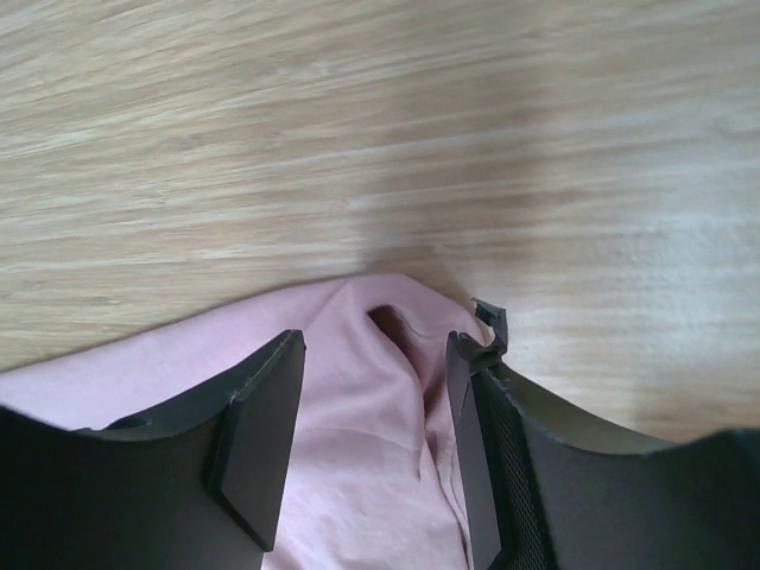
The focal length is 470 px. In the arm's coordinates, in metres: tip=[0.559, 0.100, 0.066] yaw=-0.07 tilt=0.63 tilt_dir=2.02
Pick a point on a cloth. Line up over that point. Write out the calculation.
Cloth: pixel (373, 501)
Spot straight below the gripper: (410, 297)
Error right in the image ≈ -0.017 m
Error up in the image ≈ -0.113 m
Image right, in the arm's axes = (cos(yaw), sin(yaw)) = (cos(-0.07), sin(-0.07)) = (0.998, -0.070)
Image up, in the arm's axes = (-sin(yaw), cos(yaw)) = (0.070, 0.998)
Move = error right × image right + error up × image up = -0.017 × (0.998, -0.070) + (-0.113) × (0.070, 0.998) = (-0.025, -0.112) m
Target = tip + move = (0.559, 0.100) + (-0.025, -0.112) = (0.534, -0.012) m
Length of the move = √((-0.025)² + (-0.112)²) = 0.115 m
Lined up before moving (within 0.02 m)? 0.115 ≥ 0.02, so no
